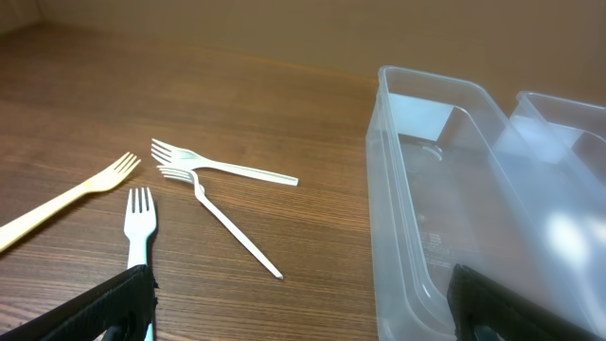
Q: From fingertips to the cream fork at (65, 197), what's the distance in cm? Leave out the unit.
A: 27.9
